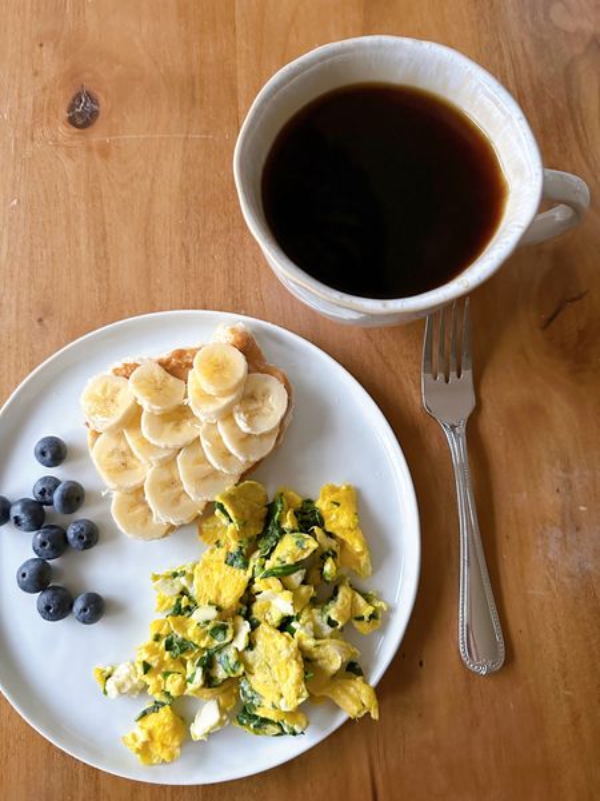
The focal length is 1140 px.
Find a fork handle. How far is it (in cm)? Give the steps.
Location: (472, 572)
Endpoints: (456, 425), (486, 673)
Size in pixels = √((486 − 456)² + (673 − 425)²) = 250 px
True size ≈ 11.5 cm
Depth = focal length × true size ÷ size in pixels = 1140 × 11.5 ÷ 250 = 52.4 cm
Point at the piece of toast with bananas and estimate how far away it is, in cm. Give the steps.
Location: (183, 427)
Endpoints: (108, 489), (266, 361)
Size in pixels = √((266 − 108)² + (489 − 361)²) = 203 px
True size ≈ 9.3 cm
Depth = focal length × true size ÷ size in pixels = 1140 × 9.3 ÷ 203 = 52.2 cm
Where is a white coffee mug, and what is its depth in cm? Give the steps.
Location: (444, 84)
Endpoints: (242, 127), (588, 202)
Size in pixels = √((588 − 242)² + (202 − 127)²) = 354 px
True size ≈ 14.4 cm
Depth = focal length × true size ÷ size in pixels = 1140 × 14.4 ÷ 354 = 46.4 cm
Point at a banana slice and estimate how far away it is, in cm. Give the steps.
Location: (170, 495)
Endpoints: (154, 466), (184, 523)
Size in pixels = √((184 − 154)² + (523 − 466)²) = 64 px
True size ≈ 3.0 cm
Depth = focal length × true size ÷ size in pixels = 1140 × 3.0 ÷ 64 = 53.4 cm
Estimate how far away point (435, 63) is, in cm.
46.5
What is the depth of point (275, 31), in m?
0.57
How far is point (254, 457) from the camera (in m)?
0.52
